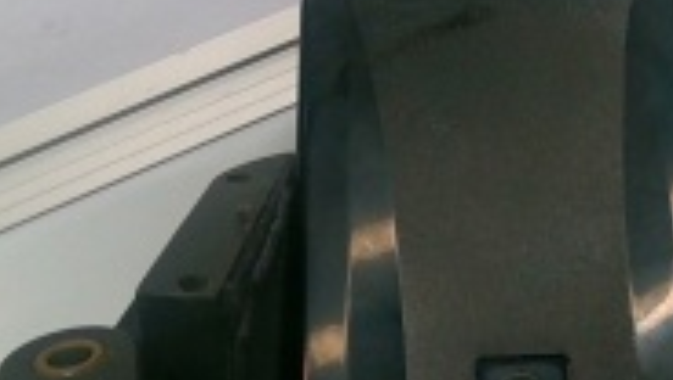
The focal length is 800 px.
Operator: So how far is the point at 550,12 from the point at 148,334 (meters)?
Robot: ~0.054 m
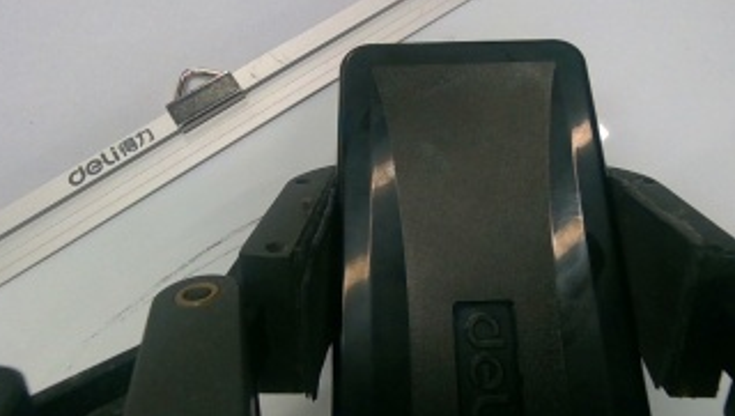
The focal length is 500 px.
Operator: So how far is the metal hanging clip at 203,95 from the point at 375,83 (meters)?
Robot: ~0.062 m
